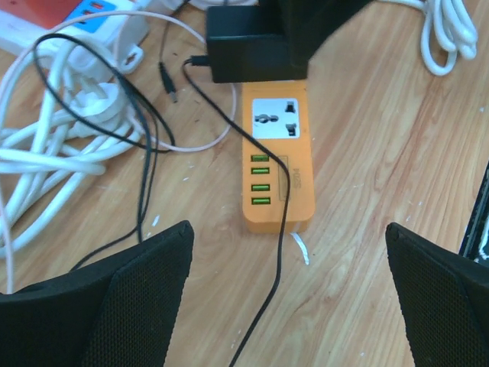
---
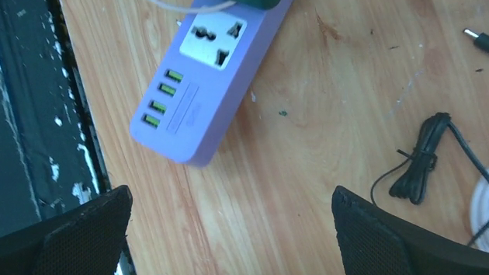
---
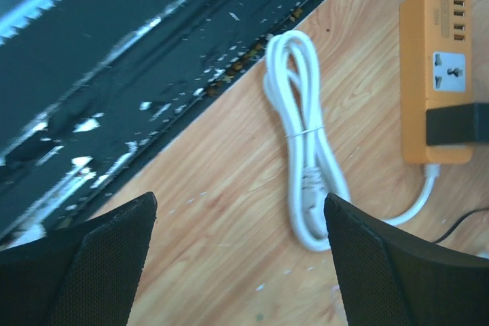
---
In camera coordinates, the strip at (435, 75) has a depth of 253 mm.
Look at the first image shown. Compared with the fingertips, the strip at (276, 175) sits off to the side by 9 mm left.
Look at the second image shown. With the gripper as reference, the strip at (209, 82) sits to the left.
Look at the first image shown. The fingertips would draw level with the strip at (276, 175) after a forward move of 70 mm.
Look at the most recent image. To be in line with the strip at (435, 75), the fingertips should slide 167 mm right.
